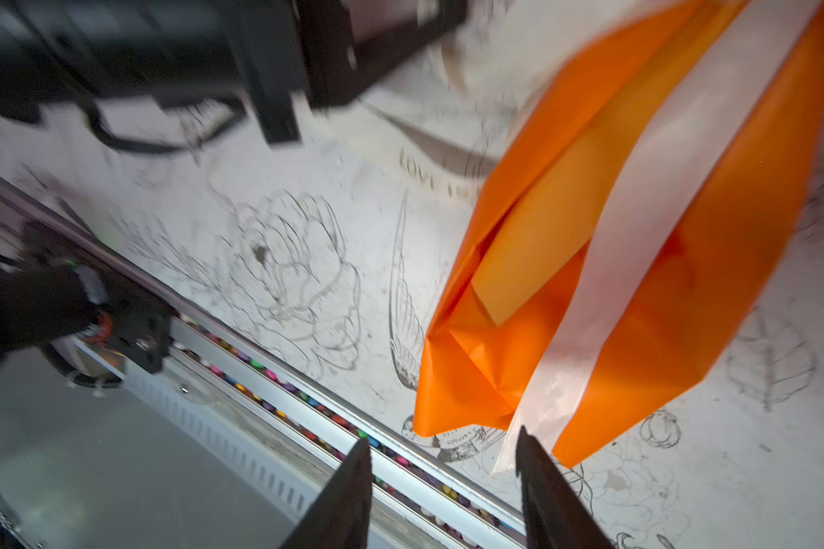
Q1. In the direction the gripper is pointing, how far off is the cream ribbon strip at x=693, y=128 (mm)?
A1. roughly 45 millimeters

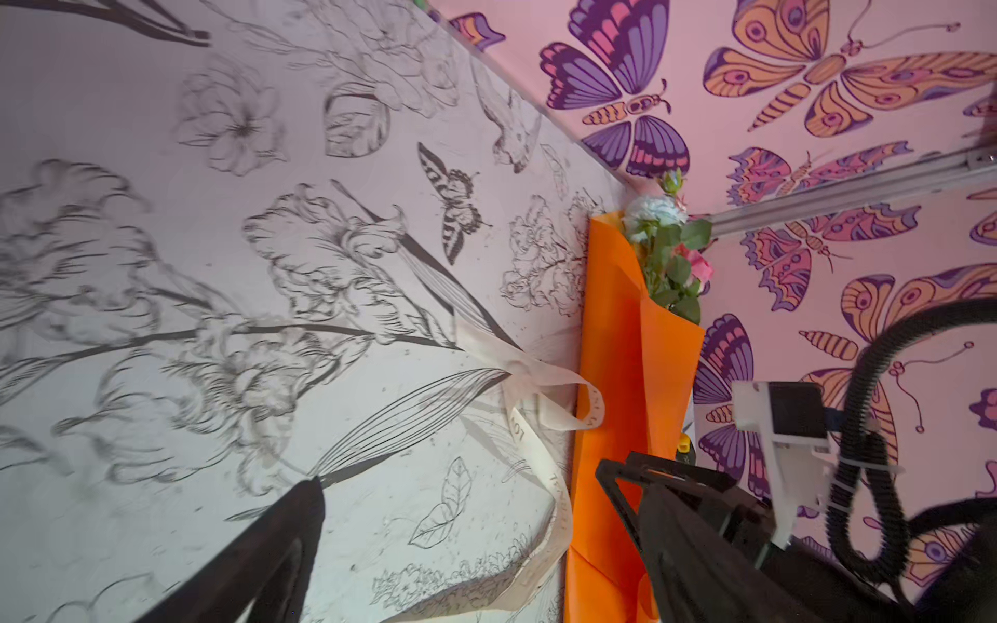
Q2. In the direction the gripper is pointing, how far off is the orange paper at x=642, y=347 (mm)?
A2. roughly 243 millimeters

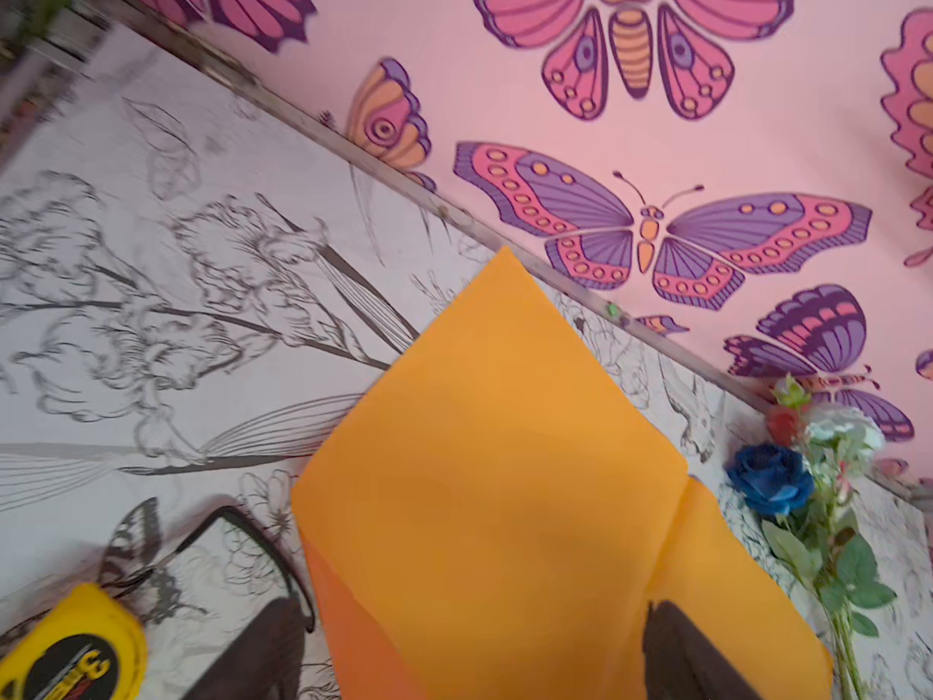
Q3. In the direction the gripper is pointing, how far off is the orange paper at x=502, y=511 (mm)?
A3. roughly 232 millimeters

